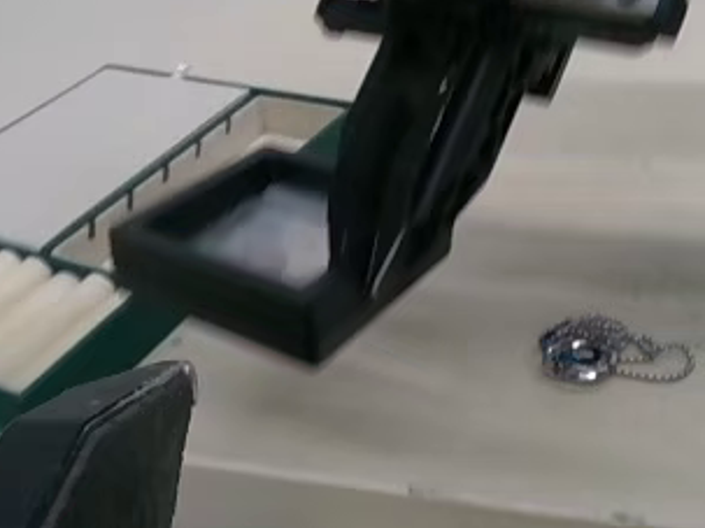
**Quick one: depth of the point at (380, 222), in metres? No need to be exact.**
About 0.21 m

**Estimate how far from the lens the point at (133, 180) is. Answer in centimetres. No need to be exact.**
About 40 cm

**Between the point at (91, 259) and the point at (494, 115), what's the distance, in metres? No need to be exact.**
About 0.19 m

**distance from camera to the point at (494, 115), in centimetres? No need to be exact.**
About 22 cm

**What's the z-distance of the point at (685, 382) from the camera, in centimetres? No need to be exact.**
About 28 cm

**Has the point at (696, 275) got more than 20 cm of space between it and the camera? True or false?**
True

